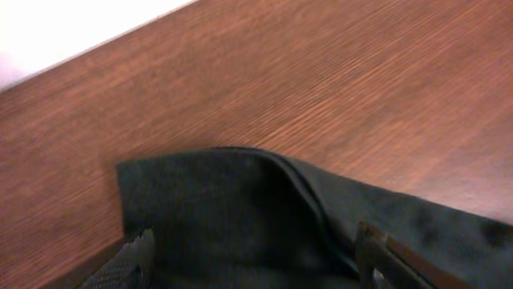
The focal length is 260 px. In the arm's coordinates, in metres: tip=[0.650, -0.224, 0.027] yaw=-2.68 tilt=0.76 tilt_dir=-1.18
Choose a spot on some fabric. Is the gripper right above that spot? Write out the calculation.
Fabric: at (253, 216)
Where the gripper would land: (252, 234)
Error right in the image ≈ 0.000 m
Error up in the image ≈ 0.009 m
Image right, in the arm's axes = (cos(yaw), sin(yaw)) = (cos(-2.68), sin(-2.68)) = (-0.895, -0.445)
Image up, in the arm's axes = (-sin(yaw), cos(yaw)) = (0.445, -0.895)
Move = error right × image right + error up × image up = 0.000 × (-0.895, -0.445) + 0.009 × (0.445, -0.895) = (0.004, -0.008) m
New position = tip + move = (0.650, -0.224) + (0.004, -0.008) = (0.654, -0.232) m
Distance to move = √(0.004² + (-0.008)²) = 0.009 m
Lined up (within 0.02 m)? 0.009 < 0.02, so yes
